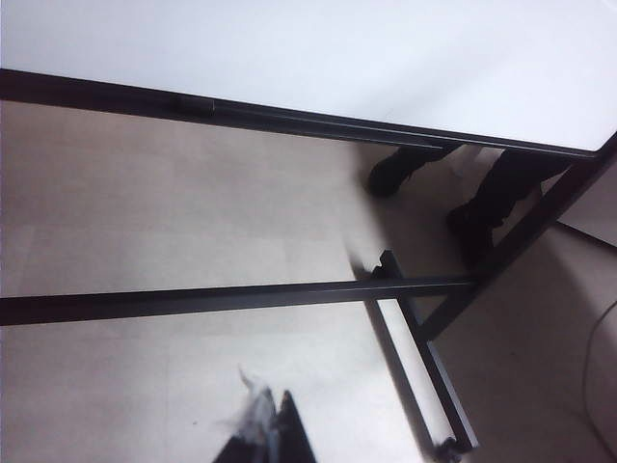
Looking at this photo, is pixel [397, 324] or pixel [350, 130] farther from where the picture was taken?
Pixel [397, 324].
what depth is pixel [497, 215] at
Answer in meters.
Roughly 1.50 m.
Guess how far pixel [569, 58] is from the lens. Answer in meters.
Roughly 0.51 m.
distance camera pixel [216, 150]
Answer in meters.
Roughly 1.48 m.
Less than 1 m between the lens and pixel [365, 179]?
No.
What distance separates pixel [59, 27] from the camera in meters?
Roughly 0.35 m.
